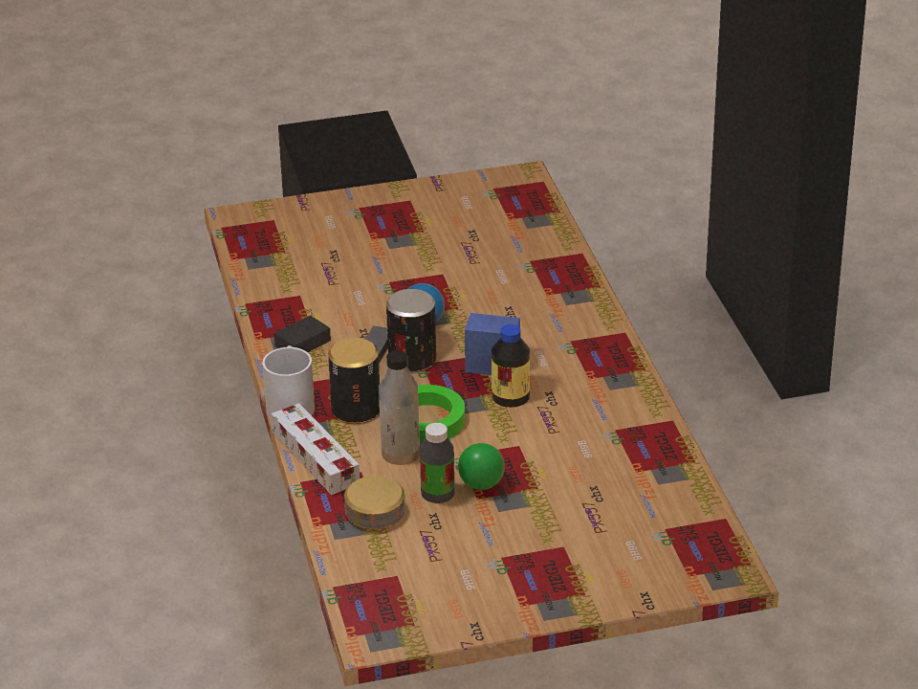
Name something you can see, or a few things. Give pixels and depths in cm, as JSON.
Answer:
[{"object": "mug", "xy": [288, 379], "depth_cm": 340.7}]

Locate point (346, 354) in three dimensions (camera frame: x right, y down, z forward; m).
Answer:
(-0.165, 0.015, 3.408)

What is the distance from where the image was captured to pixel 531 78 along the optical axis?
5822 mm

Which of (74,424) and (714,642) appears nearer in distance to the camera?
(714,642)

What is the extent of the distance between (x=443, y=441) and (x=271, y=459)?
4.486 feet

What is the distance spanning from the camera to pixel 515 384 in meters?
3.456

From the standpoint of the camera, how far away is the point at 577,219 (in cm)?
527.8

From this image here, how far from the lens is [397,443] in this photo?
3347 mm

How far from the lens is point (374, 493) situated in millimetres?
3261

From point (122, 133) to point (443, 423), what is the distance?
243.8cm

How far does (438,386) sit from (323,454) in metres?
0.243

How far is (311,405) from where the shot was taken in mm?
3460

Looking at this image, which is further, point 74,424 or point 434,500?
point 74,424

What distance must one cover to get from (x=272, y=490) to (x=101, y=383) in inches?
20.45

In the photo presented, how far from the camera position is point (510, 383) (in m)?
3.454

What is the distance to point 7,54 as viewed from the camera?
19.594 ft

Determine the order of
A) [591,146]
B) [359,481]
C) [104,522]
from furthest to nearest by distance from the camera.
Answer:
[591,146] > [104,522] > [359,481]

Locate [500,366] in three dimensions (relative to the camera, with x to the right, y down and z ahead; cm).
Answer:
(6.2, 3.3, 344.2)
